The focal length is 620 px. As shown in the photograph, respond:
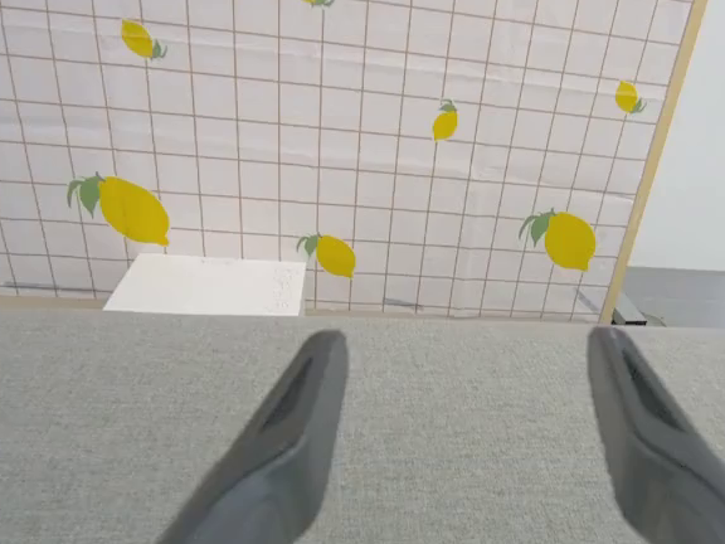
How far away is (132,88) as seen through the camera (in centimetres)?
78.7

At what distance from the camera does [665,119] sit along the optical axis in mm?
806

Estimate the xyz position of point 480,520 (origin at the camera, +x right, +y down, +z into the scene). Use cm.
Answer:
(4.5, 9.7, 23.4)

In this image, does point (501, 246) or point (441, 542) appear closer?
point (441, 542)

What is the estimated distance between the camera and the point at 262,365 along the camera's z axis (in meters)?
0.33

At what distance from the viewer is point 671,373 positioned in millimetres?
343

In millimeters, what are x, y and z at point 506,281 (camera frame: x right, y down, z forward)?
(217, 13, 922)

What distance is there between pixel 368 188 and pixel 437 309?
8.69 inches

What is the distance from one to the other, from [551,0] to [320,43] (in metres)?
0.28

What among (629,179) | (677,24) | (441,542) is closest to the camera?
(441,542)

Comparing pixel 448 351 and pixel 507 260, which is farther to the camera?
pixel 507 260

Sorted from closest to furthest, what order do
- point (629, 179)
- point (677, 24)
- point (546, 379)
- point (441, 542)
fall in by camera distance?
point (441, 542) < point (546, 379) < point (677, 24) < point (629, 179)

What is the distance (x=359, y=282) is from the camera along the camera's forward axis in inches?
36.31

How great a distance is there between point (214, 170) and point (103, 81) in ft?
0.52

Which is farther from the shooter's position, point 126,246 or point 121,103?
point 126,246

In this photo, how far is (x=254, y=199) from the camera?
2.812 ft

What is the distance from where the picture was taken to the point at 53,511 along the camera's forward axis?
0.24 meters

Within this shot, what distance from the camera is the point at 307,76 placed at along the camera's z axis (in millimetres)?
783

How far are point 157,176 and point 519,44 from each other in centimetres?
48.8

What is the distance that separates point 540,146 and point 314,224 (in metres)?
0.33

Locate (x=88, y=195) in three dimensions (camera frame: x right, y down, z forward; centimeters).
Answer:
(-35.2, -9.8, 85.3)

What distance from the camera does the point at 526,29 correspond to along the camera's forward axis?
756mm

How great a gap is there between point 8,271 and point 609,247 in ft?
2.80
